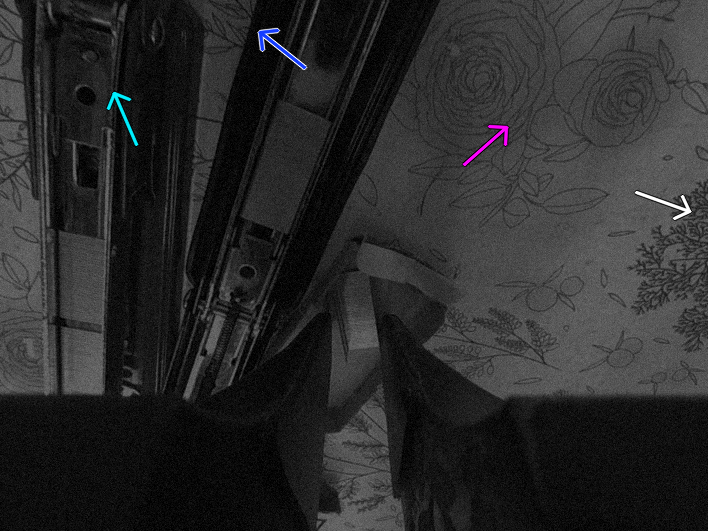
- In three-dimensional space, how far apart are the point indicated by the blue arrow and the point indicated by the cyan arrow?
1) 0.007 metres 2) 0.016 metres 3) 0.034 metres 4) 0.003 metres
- 3
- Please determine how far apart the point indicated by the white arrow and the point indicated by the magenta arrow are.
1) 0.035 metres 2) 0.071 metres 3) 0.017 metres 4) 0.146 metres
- 2
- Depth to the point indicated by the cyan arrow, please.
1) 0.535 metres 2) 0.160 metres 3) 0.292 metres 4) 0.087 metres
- 4
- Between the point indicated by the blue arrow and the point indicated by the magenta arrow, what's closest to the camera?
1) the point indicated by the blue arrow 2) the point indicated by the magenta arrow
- 1
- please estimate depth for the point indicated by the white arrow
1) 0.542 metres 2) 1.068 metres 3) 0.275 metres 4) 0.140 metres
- 4
